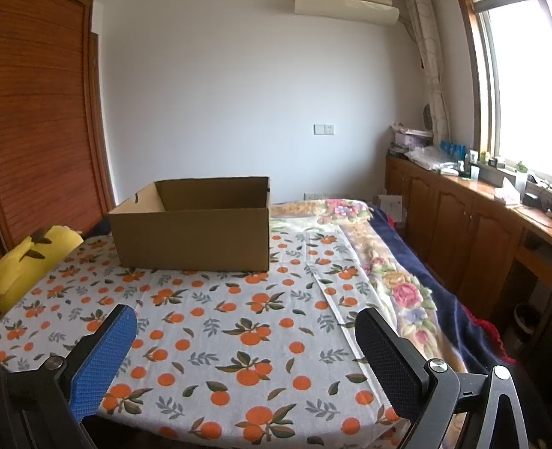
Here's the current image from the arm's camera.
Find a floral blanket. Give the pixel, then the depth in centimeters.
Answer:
[394, 278], 87.0 cm
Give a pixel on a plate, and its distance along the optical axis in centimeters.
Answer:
I don't see the plate anywhere in the frame.
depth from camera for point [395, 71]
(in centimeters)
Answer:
191.0 cm.
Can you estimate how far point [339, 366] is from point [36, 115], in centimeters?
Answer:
About 124.9 cm.
